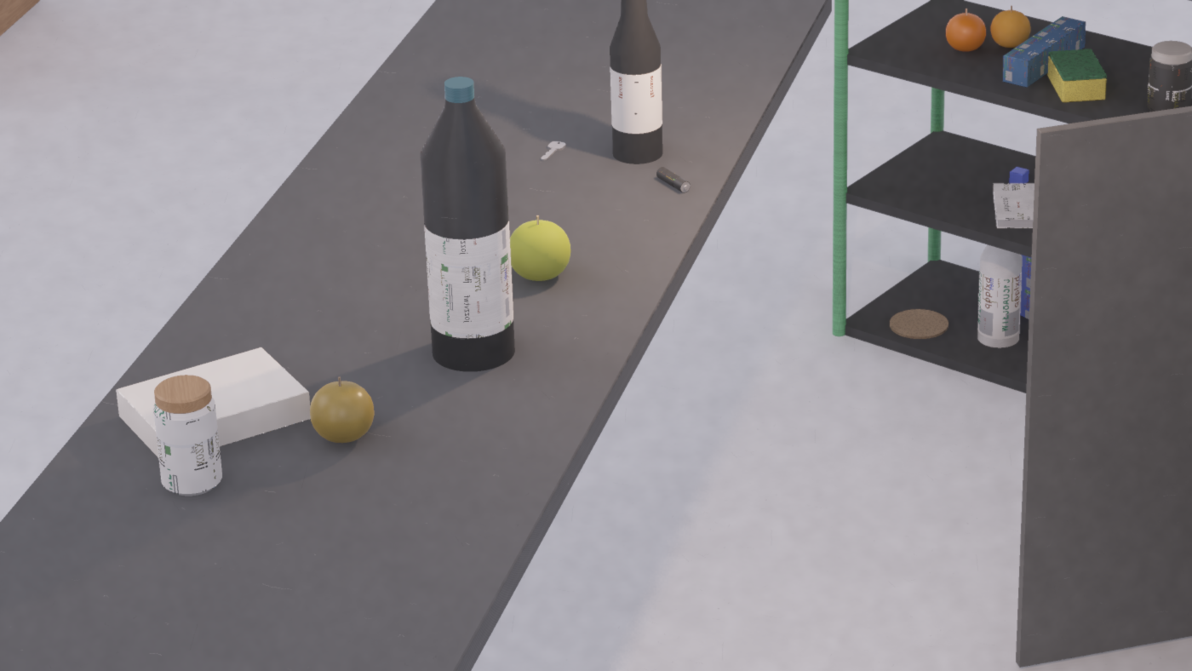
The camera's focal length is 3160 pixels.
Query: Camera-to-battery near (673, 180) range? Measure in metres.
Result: The camera is separated from the battery near (673, 180) by 3.69 meters.
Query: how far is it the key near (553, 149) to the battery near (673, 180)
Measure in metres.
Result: A string stretched from the key near (553, 149) to the battery near (673, 180) would measure 0.18 meters.
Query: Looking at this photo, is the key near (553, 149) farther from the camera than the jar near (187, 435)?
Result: Yes
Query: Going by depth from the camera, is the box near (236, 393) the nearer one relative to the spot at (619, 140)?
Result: Yes
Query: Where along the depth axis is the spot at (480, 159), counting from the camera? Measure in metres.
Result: In this image, the depth of the spot at (480, 159) is roughly 3.21 meters.
